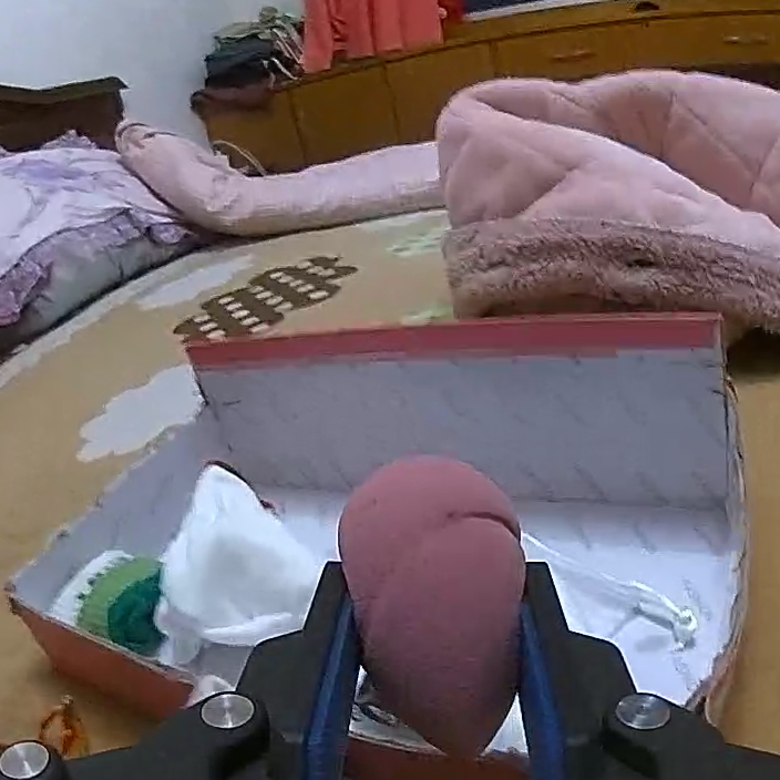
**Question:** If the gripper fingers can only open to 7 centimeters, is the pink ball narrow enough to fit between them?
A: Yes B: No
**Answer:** A

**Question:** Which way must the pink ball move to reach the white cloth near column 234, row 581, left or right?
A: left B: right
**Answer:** A

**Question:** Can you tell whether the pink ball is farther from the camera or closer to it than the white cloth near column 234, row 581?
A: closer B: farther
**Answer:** A

